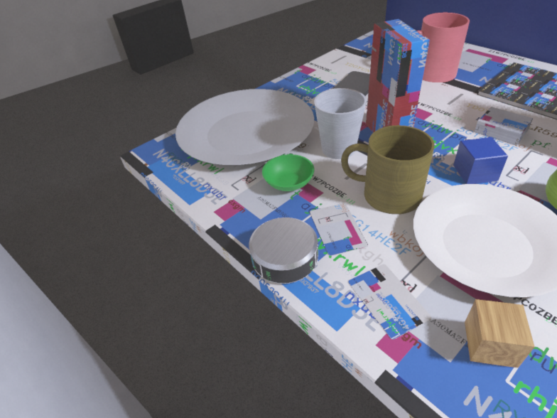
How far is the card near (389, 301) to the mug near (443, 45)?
Approximately 54.8 cm
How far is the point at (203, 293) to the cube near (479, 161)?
Approximately 116.2 cm
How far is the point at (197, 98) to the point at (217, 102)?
Approximately 194.3 cm
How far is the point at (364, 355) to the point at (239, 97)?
Approximately 56.0 cm
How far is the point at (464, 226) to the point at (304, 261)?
Approximately 22.4 cm
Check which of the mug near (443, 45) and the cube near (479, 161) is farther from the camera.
The mug
